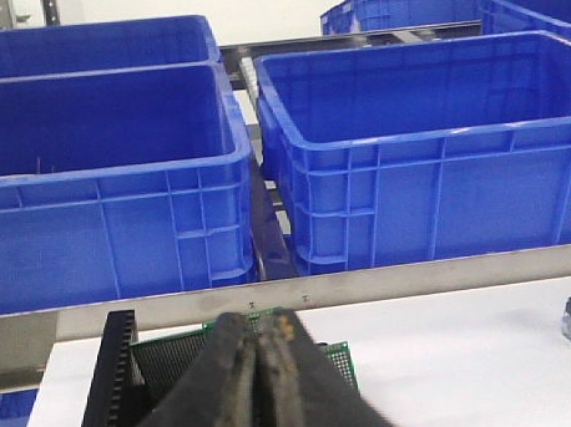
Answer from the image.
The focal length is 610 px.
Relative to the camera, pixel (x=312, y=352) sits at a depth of 4.0 inches.
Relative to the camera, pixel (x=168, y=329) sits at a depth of 24.5 inches.
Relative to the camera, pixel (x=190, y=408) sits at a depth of 3.3 inches.
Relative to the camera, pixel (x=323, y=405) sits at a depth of 3.3 inches.
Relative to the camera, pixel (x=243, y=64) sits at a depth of 56.3 inches.
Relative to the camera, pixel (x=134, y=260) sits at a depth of 23.5 inches.
